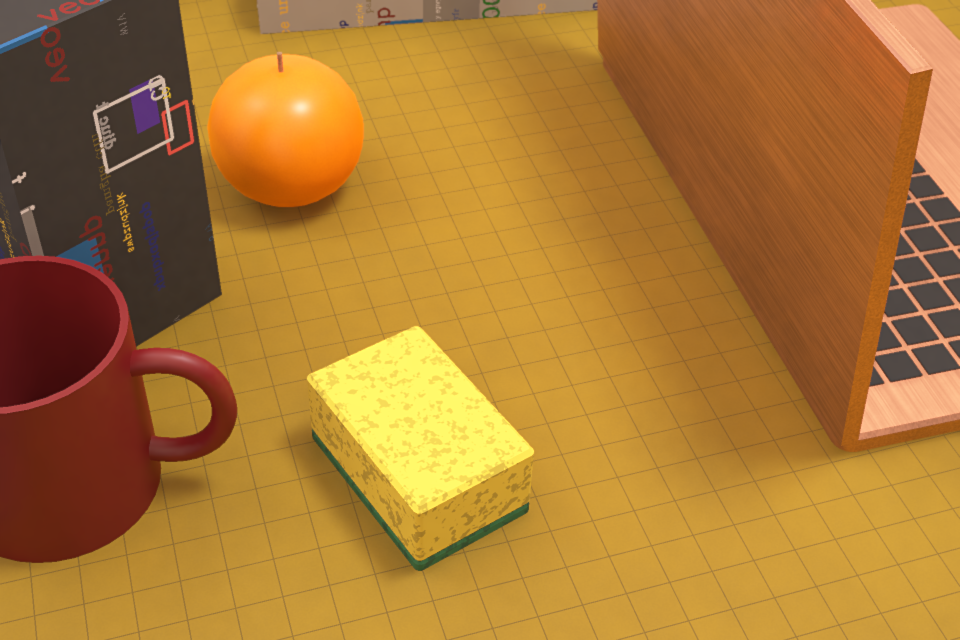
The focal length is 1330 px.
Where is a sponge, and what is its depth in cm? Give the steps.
Location: (420, 446)
Endpoints: (353, 355), (491, 531)
Size in pixels = √((491 - 353)² + (531 - 355)²) = 224 px
True size ≈ 9.2 cm
Depth = focal length × true size / size in pixels = 1330 × 9.2 / 224 = 54.6 cm
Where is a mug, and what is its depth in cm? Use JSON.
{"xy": [88, 429], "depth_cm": 48.7}
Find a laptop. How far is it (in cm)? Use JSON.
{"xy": [817, 186], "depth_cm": 52.4}
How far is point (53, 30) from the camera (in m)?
0.49
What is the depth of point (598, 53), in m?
0.80
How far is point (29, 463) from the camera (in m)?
0.48
